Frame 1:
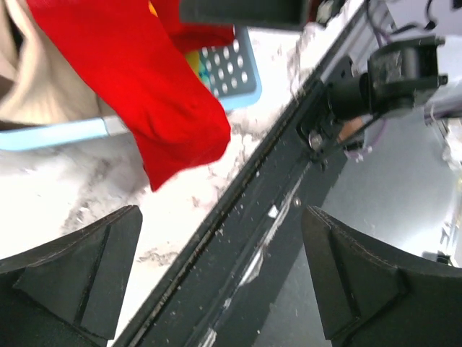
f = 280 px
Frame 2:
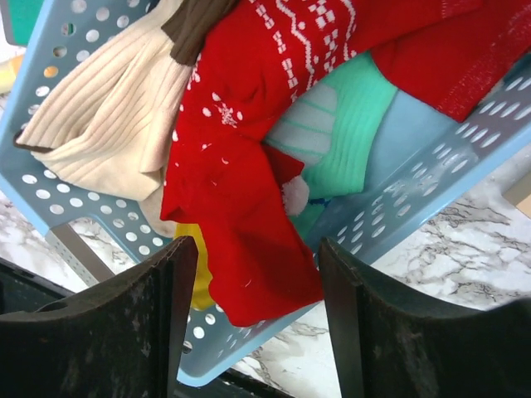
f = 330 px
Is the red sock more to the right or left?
Right.
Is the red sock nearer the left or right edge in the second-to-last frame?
Left.
